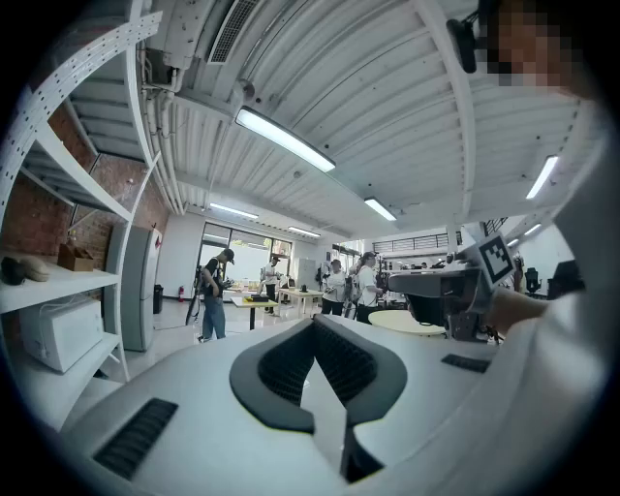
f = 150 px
Say which is nearer to the lens: pixel 372,166 or pixel 420,143. Answer: Pixel 420,143 is closer to the camera.
Determine the distance from pixel 340,233 to pixel 390,183. Roughly is fine. Answer: That's roughly 2.8 m.
Estimate the camera's range to pixel 232,218. Roughly is fine. Answer: Close to 4.5 m.
Judge whether pixel 374,134 lies more than 4 m away from the camera. (yes/no) Answer: no
please estimate depth for pixel 390,183
Roughly is fine. Answer: Looks like 2.3 m.
Please report the distance between the lens and pixel 424,183. Roughly is fine. Answer: Approximately 2.1 m.
Check: pixel 340,233 nearer than 2 m to camera? (yes/no) Answer: no
